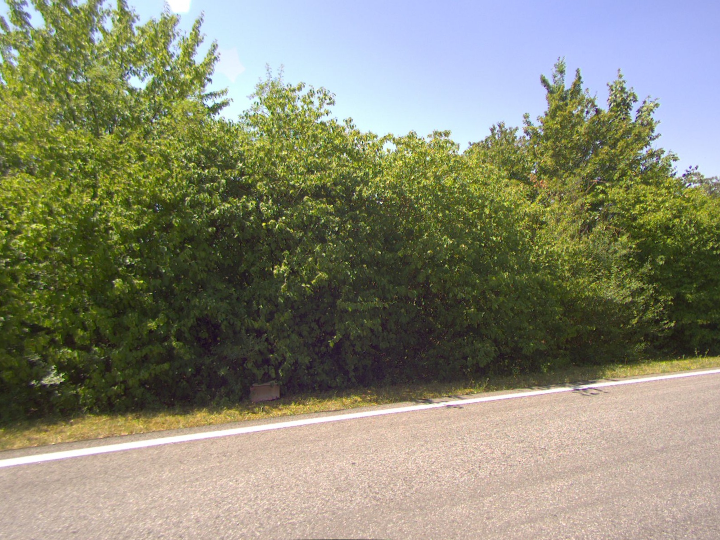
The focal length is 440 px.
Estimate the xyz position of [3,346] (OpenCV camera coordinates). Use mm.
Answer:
(-4186, 867, 5041)

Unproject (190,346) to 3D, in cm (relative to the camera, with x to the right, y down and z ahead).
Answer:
(-232, 101, 596)

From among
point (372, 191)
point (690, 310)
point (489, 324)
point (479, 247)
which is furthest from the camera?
point (690, 310)

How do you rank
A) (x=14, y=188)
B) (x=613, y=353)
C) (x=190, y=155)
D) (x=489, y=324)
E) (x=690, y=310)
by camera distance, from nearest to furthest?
(x=14, y=188), (x=190, y=155), (x=489, y=324), (x=613, y=353), (x=690, y=310)

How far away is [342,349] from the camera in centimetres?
724

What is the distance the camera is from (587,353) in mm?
10137

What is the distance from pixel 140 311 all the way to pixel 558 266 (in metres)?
7.40

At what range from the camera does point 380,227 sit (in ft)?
22.5

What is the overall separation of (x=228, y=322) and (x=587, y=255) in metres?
9.11

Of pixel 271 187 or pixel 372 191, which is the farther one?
pixel 372 191

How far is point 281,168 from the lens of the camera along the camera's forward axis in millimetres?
6025

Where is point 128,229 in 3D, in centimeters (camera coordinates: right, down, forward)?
(-289, -48, 541)

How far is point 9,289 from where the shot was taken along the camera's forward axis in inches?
198

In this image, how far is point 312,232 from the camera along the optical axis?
6423 millimetres

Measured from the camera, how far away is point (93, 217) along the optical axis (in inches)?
216

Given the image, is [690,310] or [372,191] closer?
[372,191]

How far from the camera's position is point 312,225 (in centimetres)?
647

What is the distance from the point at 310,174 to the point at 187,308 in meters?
2.43

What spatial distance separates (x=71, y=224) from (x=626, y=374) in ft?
27.4

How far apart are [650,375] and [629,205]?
617cm

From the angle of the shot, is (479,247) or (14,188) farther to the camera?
(479,247)

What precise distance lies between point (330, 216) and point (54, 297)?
144 inches

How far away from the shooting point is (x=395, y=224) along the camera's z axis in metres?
7.57
